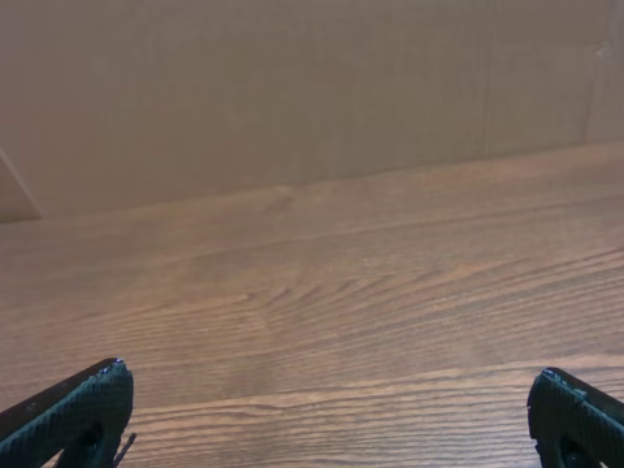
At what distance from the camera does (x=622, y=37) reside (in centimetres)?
51.1

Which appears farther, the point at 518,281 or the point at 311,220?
the point at 311,220

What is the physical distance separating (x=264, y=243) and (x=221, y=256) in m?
0.050

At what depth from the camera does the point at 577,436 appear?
7.5cm

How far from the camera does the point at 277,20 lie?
505 mm

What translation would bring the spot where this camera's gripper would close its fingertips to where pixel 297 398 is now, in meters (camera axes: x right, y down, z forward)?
(-0.014, 0.081, 0.200)

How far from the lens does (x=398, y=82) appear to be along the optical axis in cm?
54.2

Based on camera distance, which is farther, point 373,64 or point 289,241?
point 373,64

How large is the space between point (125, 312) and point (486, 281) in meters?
0.342

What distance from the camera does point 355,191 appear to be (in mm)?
569

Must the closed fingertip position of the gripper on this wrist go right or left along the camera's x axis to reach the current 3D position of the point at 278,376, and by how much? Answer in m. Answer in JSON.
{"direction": "left", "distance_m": 0.028}

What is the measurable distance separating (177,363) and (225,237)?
20.0 centimetres

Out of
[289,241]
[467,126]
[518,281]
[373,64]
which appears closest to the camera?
[518,281]

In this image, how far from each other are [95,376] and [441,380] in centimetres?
25.2

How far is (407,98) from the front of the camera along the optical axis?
552 mm

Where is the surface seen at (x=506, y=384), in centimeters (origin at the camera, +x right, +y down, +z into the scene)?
(13.0, 10.0, 27.4)

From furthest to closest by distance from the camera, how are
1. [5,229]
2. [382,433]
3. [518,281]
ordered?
[5,229] > [518,281] > [382,433]

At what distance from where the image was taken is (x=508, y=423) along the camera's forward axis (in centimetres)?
25.0

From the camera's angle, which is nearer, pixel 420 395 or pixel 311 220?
pixel 420 395

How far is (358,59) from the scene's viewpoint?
527 millimetres

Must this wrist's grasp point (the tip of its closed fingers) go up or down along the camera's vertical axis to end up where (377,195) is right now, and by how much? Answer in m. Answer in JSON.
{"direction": "up", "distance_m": 0.084}

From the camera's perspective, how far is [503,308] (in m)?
0.335

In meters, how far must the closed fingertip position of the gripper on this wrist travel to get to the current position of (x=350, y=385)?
0.216

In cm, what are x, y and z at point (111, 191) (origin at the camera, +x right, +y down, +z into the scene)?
(-29.2, -6.1, 63.0)

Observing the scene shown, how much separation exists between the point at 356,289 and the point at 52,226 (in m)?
0.490

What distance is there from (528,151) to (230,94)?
0.423 m

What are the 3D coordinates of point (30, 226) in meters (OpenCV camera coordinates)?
(-0.418, -0.011, 0.647)
